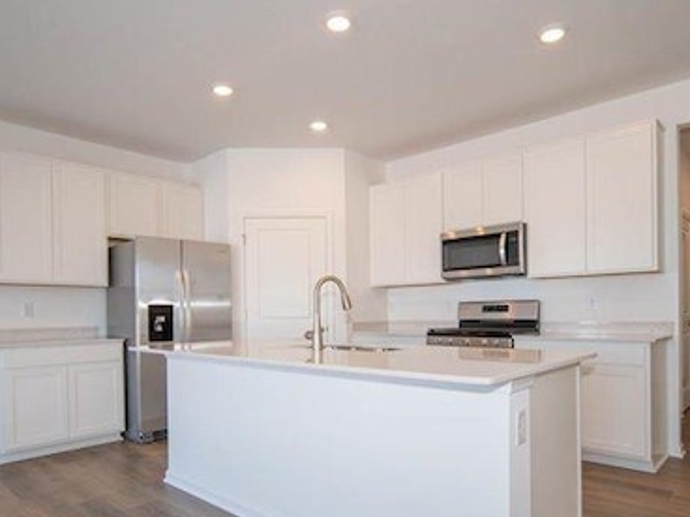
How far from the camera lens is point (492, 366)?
1.76 meters

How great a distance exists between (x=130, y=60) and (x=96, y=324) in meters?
2.43

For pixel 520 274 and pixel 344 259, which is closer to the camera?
pixel 520 274

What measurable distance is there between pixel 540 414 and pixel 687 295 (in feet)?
12.9

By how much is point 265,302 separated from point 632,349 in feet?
10.3

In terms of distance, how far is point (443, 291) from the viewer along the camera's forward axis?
200 inches

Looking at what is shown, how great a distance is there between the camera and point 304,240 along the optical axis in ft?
16.4

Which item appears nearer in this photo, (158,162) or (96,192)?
(96,192)

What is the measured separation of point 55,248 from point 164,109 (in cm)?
145

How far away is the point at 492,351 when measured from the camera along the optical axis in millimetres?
2239

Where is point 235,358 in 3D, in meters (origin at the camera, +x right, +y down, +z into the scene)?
(-0.55, 0.51, 2.43)

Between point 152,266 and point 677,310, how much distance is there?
4174 millimetres

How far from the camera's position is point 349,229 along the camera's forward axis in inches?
200

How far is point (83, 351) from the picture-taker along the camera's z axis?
397 centimetres

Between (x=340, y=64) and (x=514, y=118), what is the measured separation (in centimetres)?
177

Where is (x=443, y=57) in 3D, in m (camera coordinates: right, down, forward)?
(0.62, -1.24, 3.38)

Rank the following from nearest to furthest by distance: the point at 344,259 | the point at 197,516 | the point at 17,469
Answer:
the point at 197,516, the point at 17,469, the point at 344,259

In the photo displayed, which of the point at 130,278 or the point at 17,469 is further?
the point at 130,278

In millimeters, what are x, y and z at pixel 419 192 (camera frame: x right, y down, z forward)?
(711, -601, 4998)

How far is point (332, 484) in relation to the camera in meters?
2.07

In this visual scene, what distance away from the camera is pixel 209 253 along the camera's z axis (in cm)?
469

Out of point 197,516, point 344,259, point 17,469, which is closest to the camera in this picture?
point 197,516

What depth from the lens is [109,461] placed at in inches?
137
